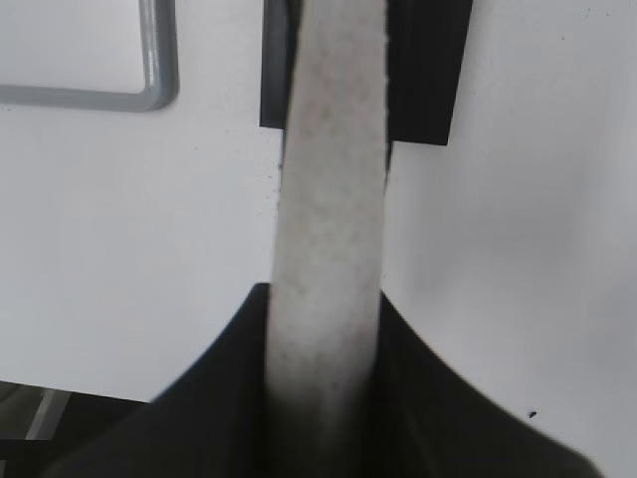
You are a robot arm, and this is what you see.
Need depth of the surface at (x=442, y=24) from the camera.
18.6 centimetres
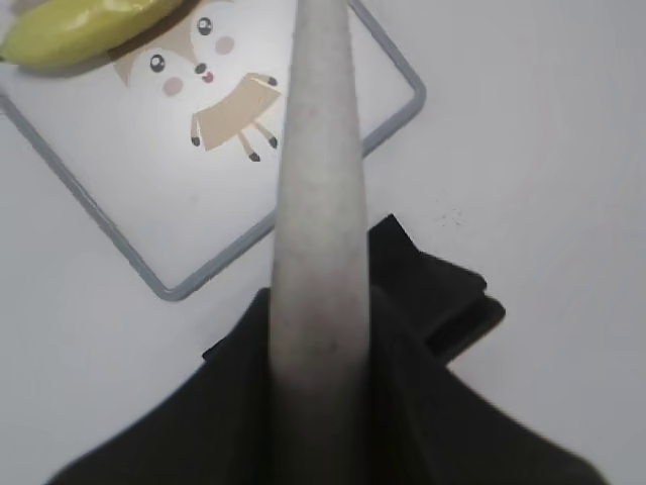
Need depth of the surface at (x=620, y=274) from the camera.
34.7 centimetres
